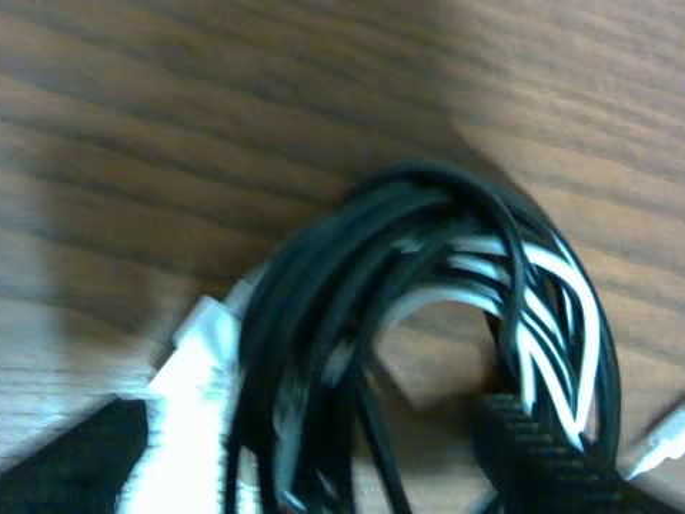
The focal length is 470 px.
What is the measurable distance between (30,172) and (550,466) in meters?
0.119

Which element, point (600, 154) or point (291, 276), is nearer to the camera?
point (291, 276)

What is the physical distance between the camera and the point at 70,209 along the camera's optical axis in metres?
0.105

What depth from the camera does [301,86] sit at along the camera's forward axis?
119mm

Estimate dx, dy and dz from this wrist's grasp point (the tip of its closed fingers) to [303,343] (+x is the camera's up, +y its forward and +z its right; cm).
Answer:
(1.6, 0.0, -0.1)

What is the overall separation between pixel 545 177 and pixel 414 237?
0.064 m

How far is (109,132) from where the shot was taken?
106 mm

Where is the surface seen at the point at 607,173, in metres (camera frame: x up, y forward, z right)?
(0.027, 0.153, 0.085)

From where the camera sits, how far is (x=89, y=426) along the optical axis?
75 mm

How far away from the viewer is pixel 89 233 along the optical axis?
107 mm

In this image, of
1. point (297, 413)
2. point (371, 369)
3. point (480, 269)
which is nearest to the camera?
point (297, 413)

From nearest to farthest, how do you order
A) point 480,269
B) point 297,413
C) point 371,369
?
point 297,413 < point 480,269 < point 371,369

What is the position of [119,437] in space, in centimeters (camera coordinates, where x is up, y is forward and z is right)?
(-3.4, 8.3, -4.2)

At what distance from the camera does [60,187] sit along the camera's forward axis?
0.104 m

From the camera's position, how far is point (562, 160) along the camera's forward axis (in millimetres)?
147

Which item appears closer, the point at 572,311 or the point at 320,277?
the point at 320,277

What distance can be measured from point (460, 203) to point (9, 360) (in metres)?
0.114

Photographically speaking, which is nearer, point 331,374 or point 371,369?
point 331,374

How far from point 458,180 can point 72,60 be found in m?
0.093

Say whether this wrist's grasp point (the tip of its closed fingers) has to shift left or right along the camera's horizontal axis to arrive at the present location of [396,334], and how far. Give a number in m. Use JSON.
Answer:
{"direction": "right", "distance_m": 0.022}

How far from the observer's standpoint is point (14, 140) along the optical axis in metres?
0.100

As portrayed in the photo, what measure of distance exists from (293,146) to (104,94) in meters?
0.046

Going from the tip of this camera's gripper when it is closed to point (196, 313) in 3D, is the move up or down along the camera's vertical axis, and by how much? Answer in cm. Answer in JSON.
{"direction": "up", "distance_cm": 1.9}

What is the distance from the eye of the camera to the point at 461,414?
148 mm

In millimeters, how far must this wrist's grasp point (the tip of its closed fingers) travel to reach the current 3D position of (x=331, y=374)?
11

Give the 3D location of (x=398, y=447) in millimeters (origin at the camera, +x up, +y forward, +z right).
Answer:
(-58, 142, 17)

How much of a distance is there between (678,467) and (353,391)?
0.160 metres
